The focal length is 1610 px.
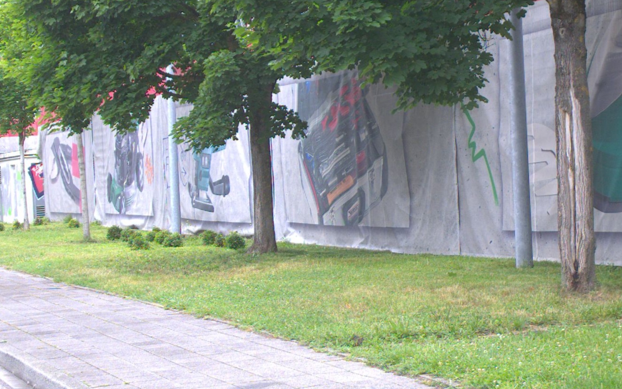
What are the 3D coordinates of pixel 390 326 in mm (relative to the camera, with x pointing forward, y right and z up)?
(14167, 697, -1149)

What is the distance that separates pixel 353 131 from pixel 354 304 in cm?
1135

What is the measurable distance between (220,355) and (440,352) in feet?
7.52

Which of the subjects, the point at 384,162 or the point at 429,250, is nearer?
the point at 429,250

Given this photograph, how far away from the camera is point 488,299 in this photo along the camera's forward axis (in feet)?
51.3

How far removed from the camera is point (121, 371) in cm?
1279

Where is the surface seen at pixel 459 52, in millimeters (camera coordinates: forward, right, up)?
(16145, 1488, 1406)

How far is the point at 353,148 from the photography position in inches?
1071

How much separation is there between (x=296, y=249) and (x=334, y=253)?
945 millimetres

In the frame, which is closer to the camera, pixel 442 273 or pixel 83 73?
pixel 442 273

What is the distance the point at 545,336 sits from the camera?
13332 millimetres

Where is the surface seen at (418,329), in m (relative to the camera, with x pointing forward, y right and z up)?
(13.64, 0.91, -1.14)

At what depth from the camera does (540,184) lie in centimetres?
1937

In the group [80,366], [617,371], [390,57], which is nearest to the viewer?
[617,371]

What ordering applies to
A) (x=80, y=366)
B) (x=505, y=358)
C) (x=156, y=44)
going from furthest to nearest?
(x=156, y=44) → (x=80, y=366) → (x=505, y=358)

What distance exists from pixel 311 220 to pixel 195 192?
26.7 ft

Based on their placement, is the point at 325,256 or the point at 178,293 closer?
the point at 178,293

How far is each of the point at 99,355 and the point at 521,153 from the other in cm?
889

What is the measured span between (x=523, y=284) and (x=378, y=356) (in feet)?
15.9

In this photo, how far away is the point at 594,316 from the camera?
13.9 meters

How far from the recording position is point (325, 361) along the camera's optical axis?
12.7 meters

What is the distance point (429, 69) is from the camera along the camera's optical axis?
15.7 metres

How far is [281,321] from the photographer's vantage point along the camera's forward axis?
15.1 m
